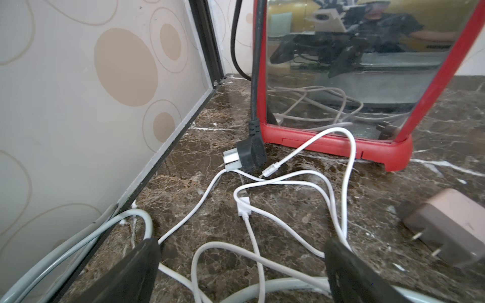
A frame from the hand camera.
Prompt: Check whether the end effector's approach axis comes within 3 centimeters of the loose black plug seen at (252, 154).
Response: Yep

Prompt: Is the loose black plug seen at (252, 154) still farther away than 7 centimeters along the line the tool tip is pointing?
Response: Yep

